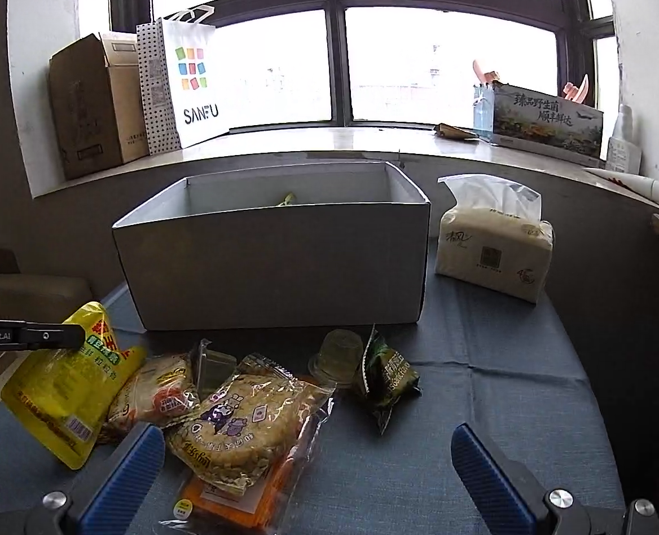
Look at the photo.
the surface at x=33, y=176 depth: 672 mm
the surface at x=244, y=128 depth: 1081 mm
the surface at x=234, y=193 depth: 474 mm
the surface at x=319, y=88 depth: 1013 mm
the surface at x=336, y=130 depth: 862 mm
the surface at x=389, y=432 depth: 219 mm
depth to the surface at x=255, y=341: 314 mm
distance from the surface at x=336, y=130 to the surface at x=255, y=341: 703 mm
